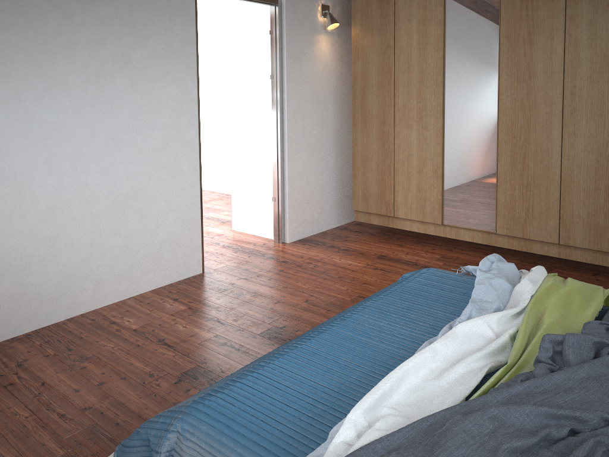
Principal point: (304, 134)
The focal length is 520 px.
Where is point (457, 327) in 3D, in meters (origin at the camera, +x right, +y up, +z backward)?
(0.59, -0.75, -2.01)

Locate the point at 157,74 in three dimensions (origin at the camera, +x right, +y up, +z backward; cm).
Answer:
(-97, 39, -343)

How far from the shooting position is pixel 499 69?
382 centimetres

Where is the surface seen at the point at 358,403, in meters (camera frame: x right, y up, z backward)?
(0.15, -0.76, -1.47)

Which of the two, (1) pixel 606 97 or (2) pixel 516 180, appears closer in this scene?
(1) pixel 606 97

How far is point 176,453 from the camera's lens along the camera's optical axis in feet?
5.19

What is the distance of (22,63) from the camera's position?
110 inches

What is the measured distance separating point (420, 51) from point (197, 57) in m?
1.79

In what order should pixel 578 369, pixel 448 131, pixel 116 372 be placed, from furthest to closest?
pixel 448 131 → pixel 116 372 → pixel 578 369

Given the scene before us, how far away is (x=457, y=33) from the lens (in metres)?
4.03

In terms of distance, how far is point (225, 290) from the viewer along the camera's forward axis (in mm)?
3454

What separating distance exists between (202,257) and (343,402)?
2.33m

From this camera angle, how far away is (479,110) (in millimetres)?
3953

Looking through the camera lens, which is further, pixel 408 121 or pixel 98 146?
pixel 408 121

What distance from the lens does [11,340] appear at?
278cm

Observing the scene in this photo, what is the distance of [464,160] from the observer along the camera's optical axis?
4.06 metres

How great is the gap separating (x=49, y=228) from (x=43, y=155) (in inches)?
16.4

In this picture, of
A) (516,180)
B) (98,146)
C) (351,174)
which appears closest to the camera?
(98,146)

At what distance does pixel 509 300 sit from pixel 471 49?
6.97ft

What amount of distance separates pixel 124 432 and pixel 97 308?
1305 millimetres

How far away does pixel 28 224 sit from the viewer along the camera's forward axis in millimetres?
2845

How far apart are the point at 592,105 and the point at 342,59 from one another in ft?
7.40

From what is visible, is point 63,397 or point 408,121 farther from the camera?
point 408,121
